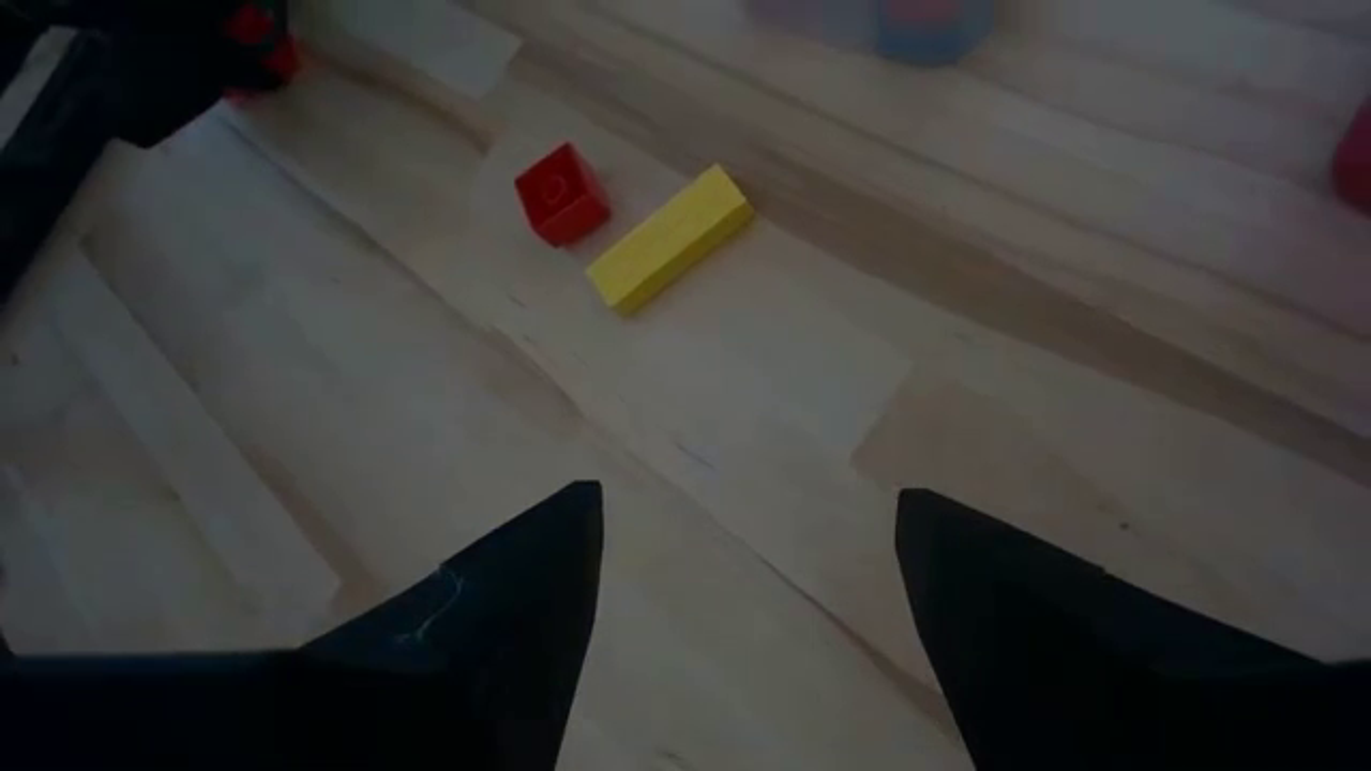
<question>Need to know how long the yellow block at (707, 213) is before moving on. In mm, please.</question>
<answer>71 mm</answer>
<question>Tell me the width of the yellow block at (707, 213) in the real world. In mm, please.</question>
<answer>26 mm</answer>
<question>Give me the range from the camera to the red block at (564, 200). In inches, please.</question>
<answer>12.2 in</answer>
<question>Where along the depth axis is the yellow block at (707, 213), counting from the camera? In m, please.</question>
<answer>0.287 m</answer>
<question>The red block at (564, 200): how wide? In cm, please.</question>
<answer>3.5 cm</answer>
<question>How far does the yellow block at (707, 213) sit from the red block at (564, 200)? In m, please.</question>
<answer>0.068 m</answer>
